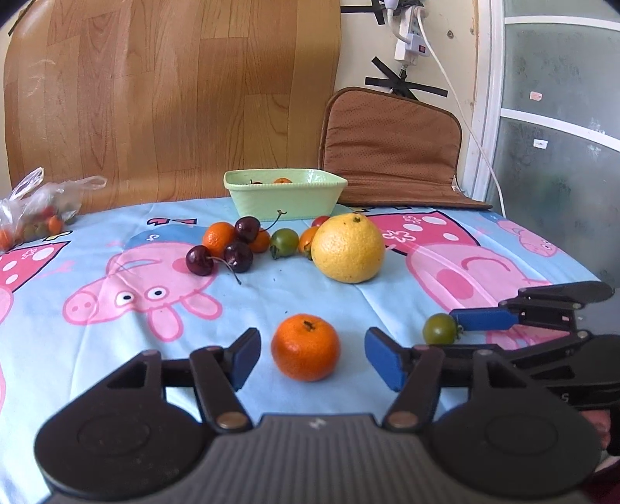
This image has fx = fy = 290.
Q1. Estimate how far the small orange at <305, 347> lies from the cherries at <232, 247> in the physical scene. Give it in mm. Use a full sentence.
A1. The estimated distance from the small orange at <305, 347> to the cherries at <232, 247> is 141 millimetres.

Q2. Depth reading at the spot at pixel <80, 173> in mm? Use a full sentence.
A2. The z-distance from the camera to the spot at pixel <80, 173> is 429 millimetres.

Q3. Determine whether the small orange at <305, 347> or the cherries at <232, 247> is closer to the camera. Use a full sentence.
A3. Looking at the small orange at <305, 347> and the cherries at <232, 247>, what sits nearer the lens is the small orange.

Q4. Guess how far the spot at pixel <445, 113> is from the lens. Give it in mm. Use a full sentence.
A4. The spot at pixel <445, 113> has a depth from the camera of 600 millimetres.

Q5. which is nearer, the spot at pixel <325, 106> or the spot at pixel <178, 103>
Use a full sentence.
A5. Between the spot at pixel <325, 106> and the spot at pixel <178, 103>, the one more in the foreground is the spot at pixel <178, 103>.

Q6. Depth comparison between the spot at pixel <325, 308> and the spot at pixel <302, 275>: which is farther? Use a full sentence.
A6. Checking the spot at pixel <325, 308> against the spot at pixel <302, 275>, the farther from the camera turns out to be the spot at pixel <302, 275>.

